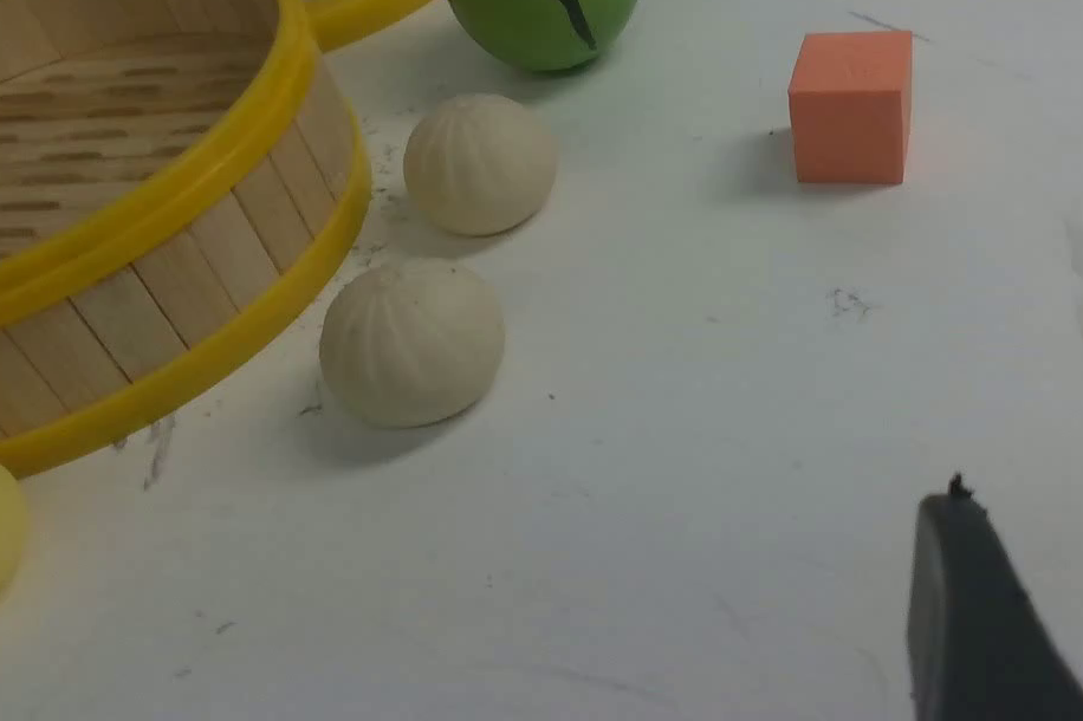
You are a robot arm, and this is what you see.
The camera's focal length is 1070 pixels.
Suppose a half-photo thumbnail must exclude the orange cube near column 849, row 84. Which half, right or left, should it show?

left

Would the orange cube near column 849, row 84 be on the right or left hand side of a person facing the camera head-on?

left

